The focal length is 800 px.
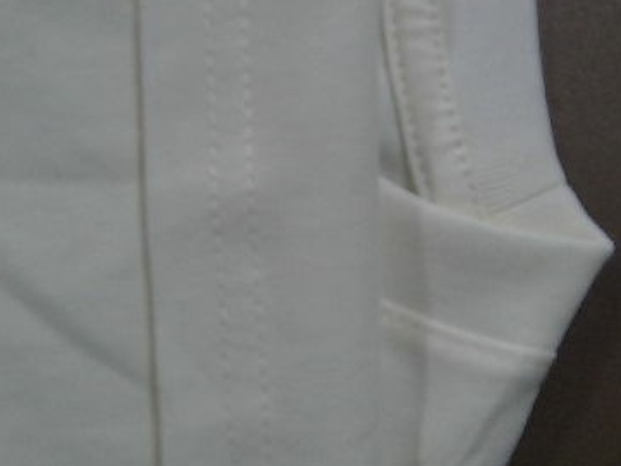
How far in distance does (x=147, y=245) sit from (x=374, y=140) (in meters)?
0.045

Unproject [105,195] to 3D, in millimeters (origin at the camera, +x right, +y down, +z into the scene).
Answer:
(-37, -7, 144)

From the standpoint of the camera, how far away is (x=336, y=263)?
145 mm

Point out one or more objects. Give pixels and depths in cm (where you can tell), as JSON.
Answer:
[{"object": "ribbed collar", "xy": [437, 73], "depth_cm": 14.6}, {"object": "stitched band", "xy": [239, 317]}]

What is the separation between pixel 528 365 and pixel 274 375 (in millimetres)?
47

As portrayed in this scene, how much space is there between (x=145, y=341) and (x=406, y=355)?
4.8 centimetres

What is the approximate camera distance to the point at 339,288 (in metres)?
0.145

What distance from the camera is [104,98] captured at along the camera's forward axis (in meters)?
0.145

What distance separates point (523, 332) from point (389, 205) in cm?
3.4

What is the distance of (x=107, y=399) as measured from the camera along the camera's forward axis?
0.466ft

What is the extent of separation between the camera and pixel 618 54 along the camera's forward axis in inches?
5.96

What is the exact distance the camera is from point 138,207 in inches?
5.67

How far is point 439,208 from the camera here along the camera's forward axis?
145mm

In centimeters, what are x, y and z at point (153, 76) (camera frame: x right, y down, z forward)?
(-2.8, -2.8, 14.4)

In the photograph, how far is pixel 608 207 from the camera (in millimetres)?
150
